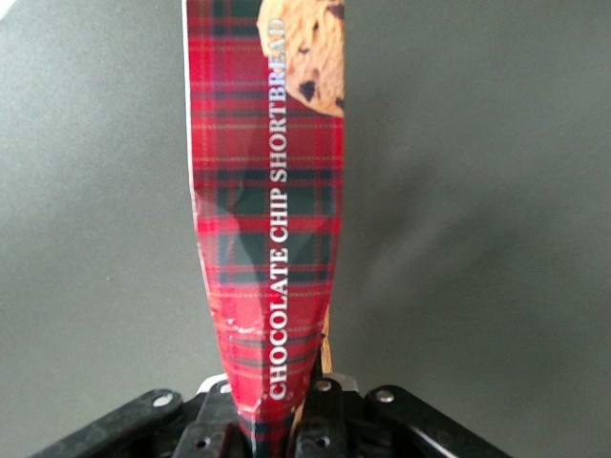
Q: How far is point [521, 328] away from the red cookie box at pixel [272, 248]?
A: About 0.154 m, straight-line.
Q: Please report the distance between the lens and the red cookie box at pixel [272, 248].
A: 0.078 m, roughly.
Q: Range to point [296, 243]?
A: It's roughly 0.079 m from the lens.
